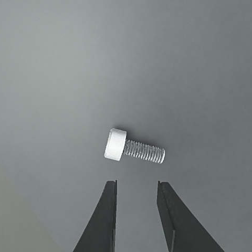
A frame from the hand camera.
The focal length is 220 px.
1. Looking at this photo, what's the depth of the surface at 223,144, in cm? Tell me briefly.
18.2 centimetres, roughly.
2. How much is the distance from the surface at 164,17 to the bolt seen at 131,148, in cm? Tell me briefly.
Looks like 9.6 centimetres.
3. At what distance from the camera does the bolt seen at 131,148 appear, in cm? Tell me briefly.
Roughly 16.6 centimetres.
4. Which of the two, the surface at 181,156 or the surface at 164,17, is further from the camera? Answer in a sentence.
The surface at 181,156 is more distant.
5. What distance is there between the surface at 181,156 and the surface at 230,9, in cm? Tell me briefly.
About 11.3 centimetres apart.
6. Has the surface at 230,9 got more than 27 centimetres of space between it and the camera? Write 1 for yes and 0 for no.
0
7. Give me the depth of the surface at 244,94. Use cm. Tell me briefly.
17.1 centimetres from the camera.
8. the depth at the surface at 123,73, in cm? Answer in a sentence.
Its depth is about 16.6 centimetres.
